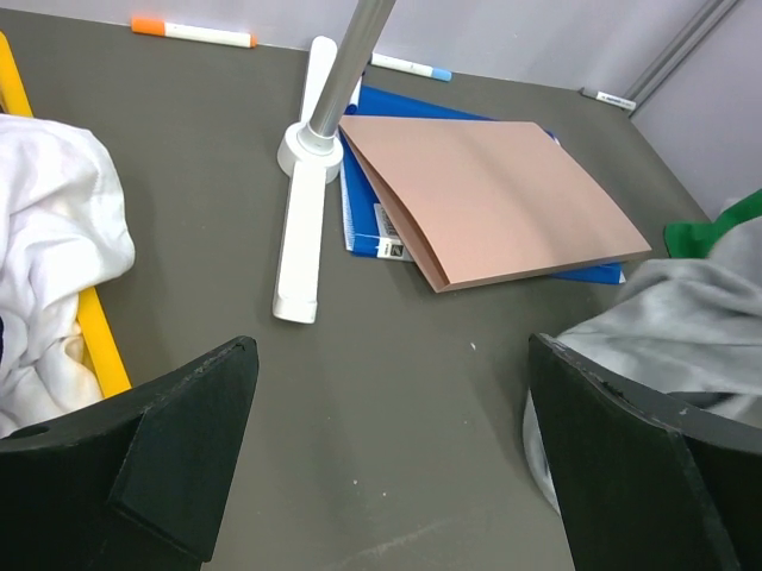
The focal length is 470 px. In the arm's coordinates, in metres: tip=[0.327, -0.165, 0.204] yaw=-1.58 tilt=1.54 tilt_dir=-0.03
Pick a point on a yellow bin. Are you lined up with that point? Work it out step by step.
Yellow bin: at (101, 353)
Going straight down, the gripper lands at: (285, 489)
Gap right in the image ≈ -0.111 m
Gap up in the image ≈ 0.039 m
Image right, in the arm's axes = (cos(yaw), sin(yaw)) = (cos(-1.58), sin(-1.58)) = (-0.009, -1.000)
Image up, in the arm's axes = (-sin(yaw), cos(yaw)) = (1.000, -0.009)
Move = gap right * image right + gap up * image up = -0.111 * (-0.009, -1.000) + 0.039 * (1.000, -0.009) = (0.040, 0.111) m
Target = tip + move = (0.327, -0.165) + (0.040, 0.111) = (0.367, -0.054) m
Distance to move = sqrt(0.040^2 + 0.111^2) = 0.118 m
Lined up (within 0.02 m)? 0.118 >= 0.02, so no
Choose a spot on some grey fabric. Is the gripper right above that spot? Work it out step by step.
Grey fabric: at (681, 332)
Going straight down, the gripper lands at: (285, 489)
Gap right in the image ≈ 0.238 m
Gap up in the image ≈ 0.095 m
Image right, in the arm's axes = (cos(yaw), sin(yaw)) = (cos(-1.58), sin(-1.58)) = (-0.009, -1.000)
Image up, in the arm's axes = (-sin(yaw), cos(yaw)) = (1.000, -0.009)
Move = gap right * image right + gap up * image up = 0.238 * (-0.009, -1.000) + 0.095 * (1.000, -0.009) = (0.093, -0.239) m
Target = tip + move = (0.327, -0.165) + (0.093, -0.239) = (0.420, -0.404) m
Distance to move = sqrt(0.093^2 + (-0.239)^2) = 0.256 m
Lined up (within 0.02 m)? 0.256 >= 0.02, so no
